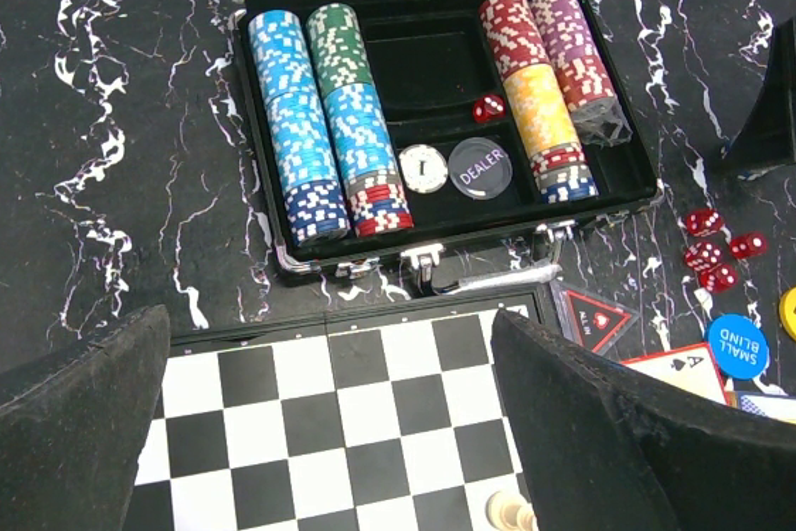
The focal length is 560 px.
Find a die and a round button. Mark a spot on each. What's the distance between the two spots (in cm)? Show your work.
Die: at (701, 223), depth ≈ 43.7 cm
Round button: at (480, 169), depth ≈ 42.6 cm
Offset across the image ≈ 18.5 cm
Depth offset = 43.7 − 42.6 = 1.1 cm
Straight-line distance = √(offset across the image² + depth offset²) = √(18.5² + 1.1²) = 18.5 cm
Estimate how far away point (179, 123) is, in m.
0.417
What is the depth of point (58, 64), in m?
0.416
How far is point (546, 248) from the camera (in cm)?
41.5
